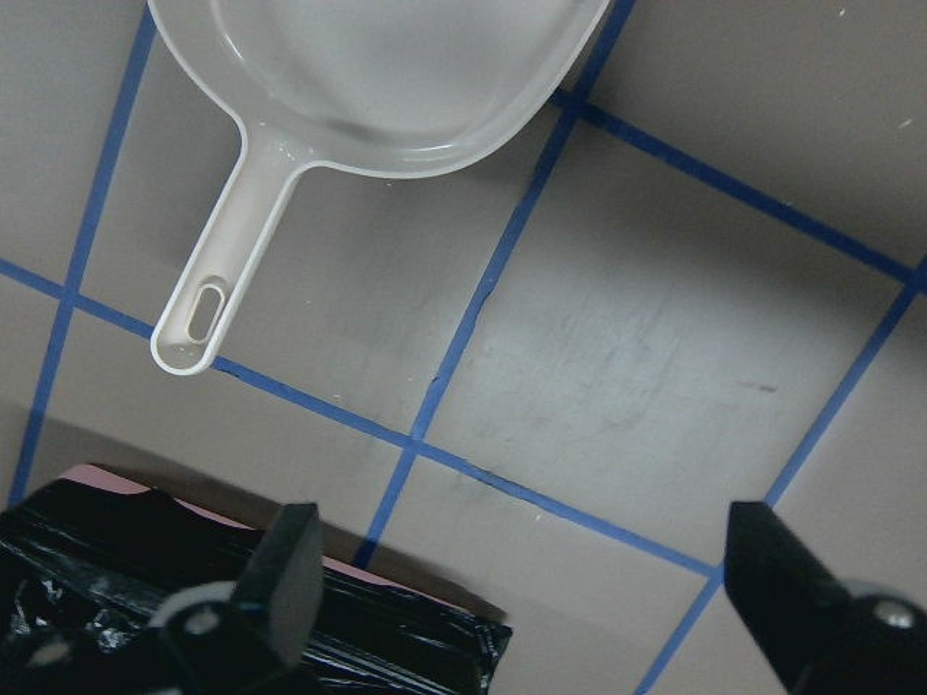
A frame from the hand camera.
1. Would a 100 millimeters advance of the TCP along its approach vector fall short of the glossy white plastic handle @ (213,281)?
Yes.
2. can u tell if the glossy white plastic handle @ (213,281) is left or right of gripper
For the glossy white plastic handle @ (213,281), it's left.
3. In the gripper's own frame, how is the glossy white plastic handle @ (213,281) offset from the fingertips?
The hand-frame displacement from the fingertips to the glossy white plastic handle @ (213,281) is 148 millimeters left, 32 millimeters up and 191 millimeters forward.
